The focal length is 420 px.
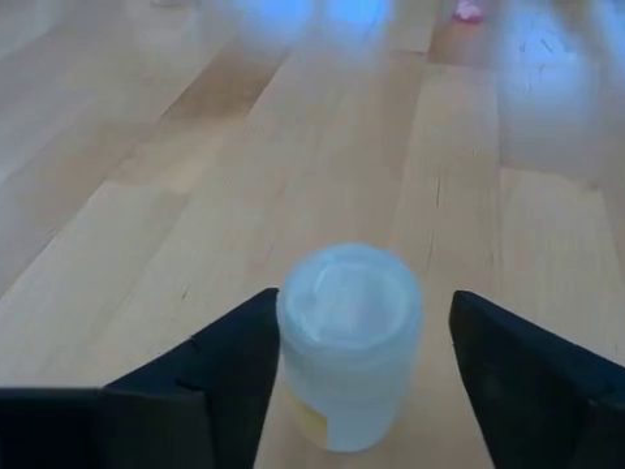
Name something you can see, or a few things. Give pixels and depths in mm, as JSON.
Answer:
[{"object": "shelf", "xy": [106, 235], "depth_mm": 188}, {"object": "white-capped medicine bottle", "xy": [347, 341], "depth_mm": 90}]

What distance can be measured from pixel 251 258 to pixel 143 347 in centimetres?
5.2

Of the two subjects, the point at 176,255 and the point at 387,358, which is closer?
the point at 387,358

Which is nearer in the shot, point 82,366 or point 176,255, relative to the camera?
point 82,366

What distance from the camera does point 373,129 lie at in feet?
0.77

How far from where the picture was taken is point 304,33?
12.55 inches

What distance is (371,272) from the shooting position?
0.322ft

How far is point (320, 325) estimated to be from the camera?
0.302 ft

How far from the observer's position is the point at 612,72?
0.888ft

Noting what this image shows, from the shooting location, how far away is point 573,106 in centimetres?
24.5

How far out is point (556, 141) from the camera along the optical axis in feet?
0.73

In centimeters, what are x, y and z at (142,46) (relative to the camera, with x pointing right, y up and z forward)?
(-12.3, 13.7, 31.1)

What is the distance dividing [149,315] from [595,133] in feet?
0.80

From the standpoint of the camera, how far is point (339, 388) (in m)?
0.10

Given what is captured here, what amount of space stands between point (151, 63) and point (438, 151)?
0.669 ft

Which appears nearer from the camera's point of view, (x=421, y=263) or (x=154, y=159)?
(x=421, y=263)

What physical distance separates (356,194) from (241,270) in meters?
0.07

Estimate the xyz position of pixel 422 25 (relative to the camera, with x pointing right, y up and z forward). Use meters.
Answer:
(0.086, 0.162, 0.324)
